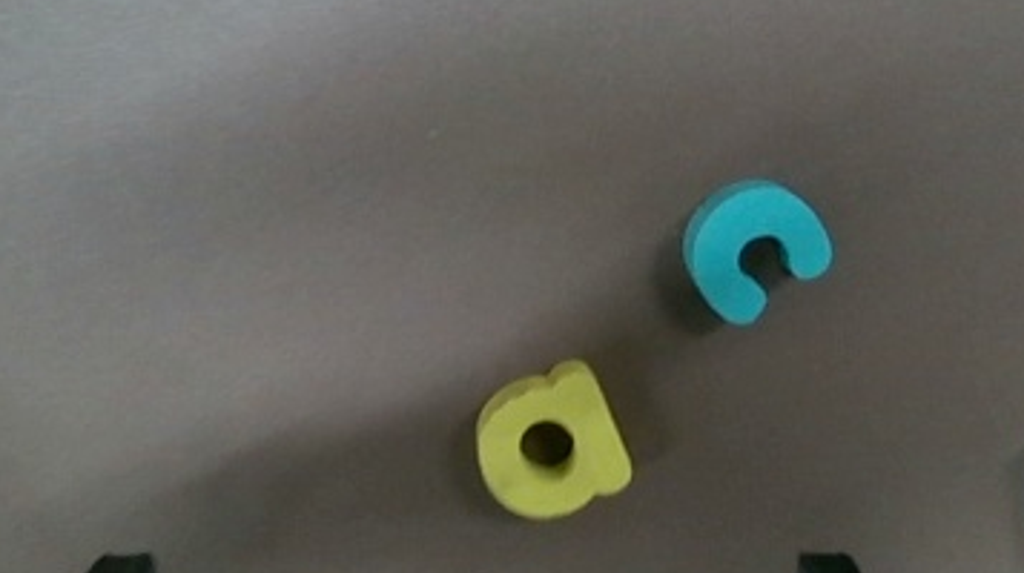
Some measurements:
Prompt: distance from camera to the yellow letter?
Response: 20.3 cm

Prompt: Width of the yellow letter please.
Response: 2.5 cm

